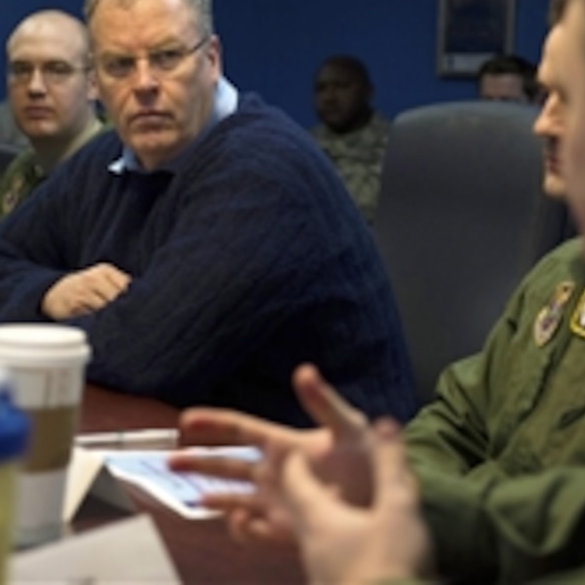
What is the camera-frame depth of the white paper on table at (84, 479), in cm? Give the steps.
Edge pixels: (73, 447), (72, 518)
True span parallel to the image plane ≈ 6.4 cm
Span in the image = √((73 - 72)² + (518 - 447)²) = 71 px
Focal length ≈ 1440 px
Depth = focal length · true span / span in the image = 1440 · 6.4 / 71 = 129.8 cm
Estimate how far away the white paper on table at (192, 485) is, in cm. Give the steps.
Edge pixels: (104, 463), (260, 456)
True span parallel to the image plane ≈ 15.3 cm
Span in the image = √((260 - 104)² + (463 - 456)²) = 156 px
Depth = focal length · true span / span in the image = 1440 · 15.3 / 156 = 141.2 cm
